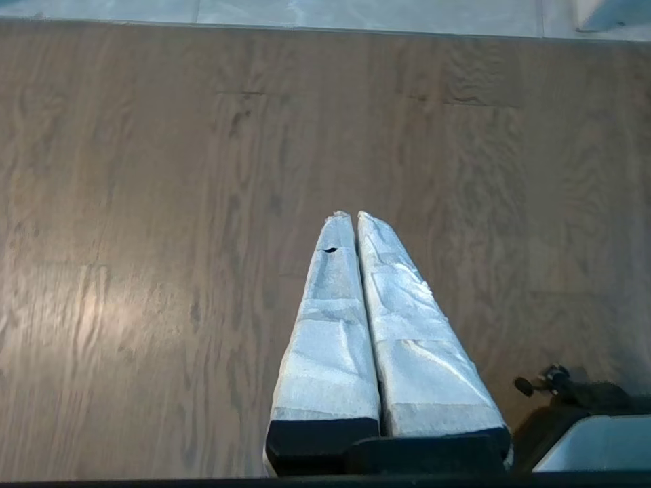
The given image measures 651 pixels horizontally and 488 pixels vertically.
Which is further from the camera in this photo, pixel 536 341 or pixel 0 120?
pixel 0 120

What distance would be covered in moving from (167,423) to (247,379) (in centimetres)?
13.6

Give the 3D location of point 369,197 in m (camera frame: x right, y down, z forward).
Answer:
(0.071, -0.075, 0.728)

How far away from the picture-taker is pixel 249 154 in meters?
0.743

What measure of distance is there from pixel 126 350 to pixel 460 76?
2.362 feet

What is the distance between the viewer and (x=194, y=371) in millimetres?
663

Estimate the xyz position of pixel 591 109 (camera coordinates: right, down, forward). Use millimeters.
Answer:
(454, -230, 765)

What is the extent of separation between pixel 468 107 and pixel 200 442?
69.4cm

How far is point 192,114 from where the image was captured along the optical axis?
75.9 cm

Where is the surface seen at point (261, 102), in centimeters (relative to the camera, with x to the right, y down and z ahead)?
(-11.3, -24.6, 76.5)

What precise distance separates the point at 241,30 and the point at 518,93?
0.503m

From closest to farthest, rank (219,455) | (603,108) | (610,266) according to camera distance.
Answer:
(219,455)
(610,266)
(603,108)

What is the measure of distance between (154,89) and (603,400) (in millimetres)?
791

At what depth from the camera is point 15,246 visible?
0.703 meters

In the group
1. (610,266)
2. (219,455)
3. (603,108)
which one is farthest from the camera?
(603,108)

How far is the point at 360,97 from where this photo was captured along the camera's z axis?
0.768 m

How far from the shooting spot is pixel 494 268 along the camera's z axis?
27.67 inches

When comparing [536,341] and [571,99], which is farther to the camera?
[571,99]

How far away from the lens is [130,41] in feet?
2.594

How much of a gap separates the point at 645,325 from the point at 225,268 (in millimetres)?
660

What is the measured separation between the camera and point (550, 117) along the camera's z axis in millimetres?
761

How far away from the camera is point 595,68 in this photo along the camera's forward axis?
0.782 meters

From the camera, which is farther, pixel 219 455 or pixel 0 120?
pixel 0 120
